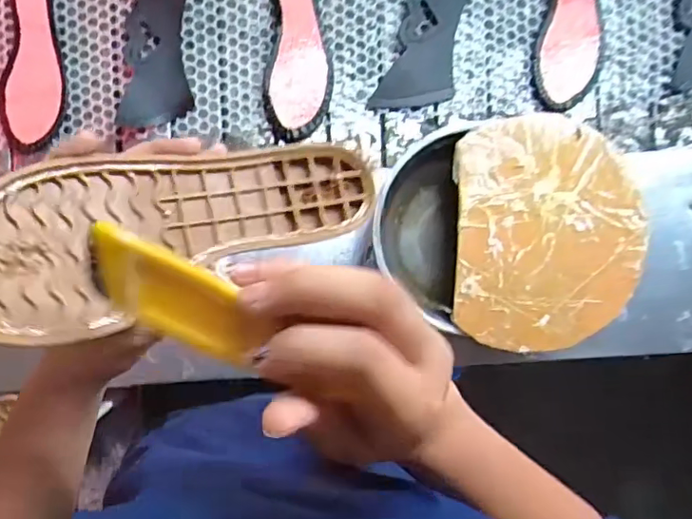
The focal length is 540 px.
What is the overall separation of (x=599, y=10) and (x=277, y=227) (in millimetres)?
624

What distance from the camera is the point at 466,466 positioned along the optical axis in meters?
0.300

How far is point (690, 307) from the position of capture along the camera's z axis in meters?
0.725

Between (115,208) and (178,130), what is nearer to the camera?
(115,208)

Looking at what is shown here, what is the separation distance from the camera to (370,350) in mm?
190

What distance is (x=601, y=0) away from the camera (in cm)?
77.2

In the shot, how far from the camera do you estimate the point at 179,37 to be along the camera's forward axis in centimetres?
66.9

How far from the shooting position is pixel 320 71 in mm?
686

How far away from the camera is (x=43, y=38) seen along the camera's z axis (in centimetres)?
63.6

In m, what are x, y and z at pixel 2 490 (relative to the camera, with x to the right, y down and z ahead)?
(-0.211, 0.142, 0.285)

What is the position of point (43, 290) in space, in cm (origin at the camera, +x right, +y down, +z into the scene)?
(-14.6, 1.4, 23.7)

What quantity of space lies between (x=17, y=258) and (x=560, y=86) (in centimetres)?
65.7

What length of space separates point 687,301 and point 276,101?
54.6 centimetres

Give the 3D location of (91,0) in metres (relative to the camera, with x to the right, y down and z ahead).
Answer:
(-0.318, -0.317, 0.658)

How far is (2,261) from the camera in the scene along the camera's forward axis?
22.7 centimetres

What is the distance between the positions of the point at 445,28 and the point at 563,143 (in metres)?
0.198

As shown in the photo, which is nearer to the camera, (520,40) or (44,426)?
(44,426)

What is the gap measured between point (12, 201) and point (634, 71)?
2.478 feet

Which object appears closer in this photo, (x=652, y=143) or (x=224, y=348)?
(x=224, y=348)

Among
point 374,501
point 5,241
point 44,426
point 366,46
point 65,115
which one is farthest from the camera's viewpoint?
point 366,46

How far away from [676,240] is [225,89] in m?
0.573

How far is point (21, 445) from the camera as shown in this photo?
28.6 cm

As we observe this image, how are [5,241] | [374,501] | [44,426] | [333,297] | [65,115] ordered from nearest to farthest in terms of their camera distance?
[333,297]
[5,241]
[374,501]
[44,426]
[65,115]
